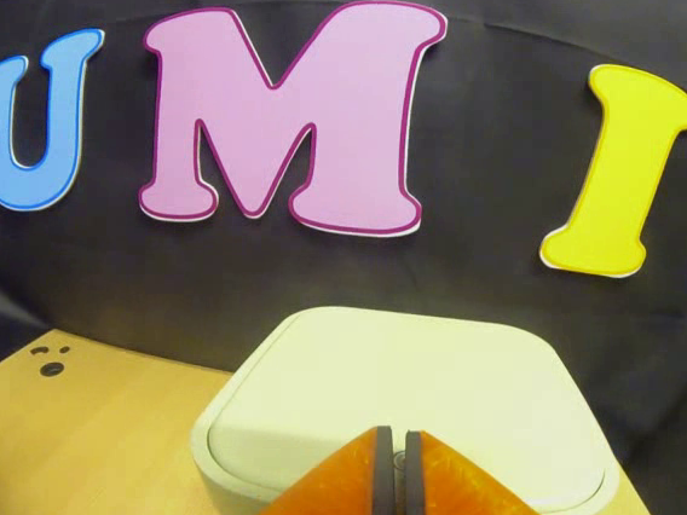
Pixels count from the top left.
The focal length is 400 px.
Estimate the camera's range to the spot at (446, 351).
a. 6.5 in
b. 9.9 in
b
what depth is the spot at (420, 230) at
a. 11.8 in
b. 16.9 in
b
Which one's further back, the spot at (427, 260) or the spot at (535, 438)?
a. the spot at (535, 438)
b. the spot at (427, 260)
b
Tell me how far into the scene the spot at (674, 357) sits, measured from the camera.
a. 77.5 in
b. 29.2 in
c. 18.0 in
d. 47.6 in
c
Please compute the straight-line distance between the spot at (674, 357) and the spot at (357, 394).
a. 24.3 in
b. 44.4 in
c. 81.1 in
a
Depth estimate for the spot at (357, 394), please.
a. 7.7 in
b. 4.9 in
a
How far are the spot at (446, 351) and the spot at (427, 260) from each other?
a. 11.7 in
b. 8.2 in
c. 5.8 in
b
